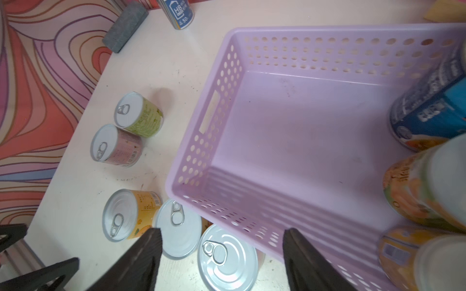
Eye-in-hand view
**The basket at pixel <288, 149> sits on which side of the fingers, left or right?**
Right.

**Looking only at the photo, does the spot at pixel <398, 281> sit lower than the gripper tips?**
Yes.

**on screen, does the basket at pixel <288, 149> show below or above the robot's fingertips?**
Above.

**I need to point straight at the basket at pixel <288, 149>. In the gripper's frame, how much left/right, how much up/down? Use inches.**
3.9 in right and 1.4 in down.

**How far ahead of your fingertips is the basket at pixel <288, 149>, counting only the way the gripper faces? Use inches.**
6.7 in.

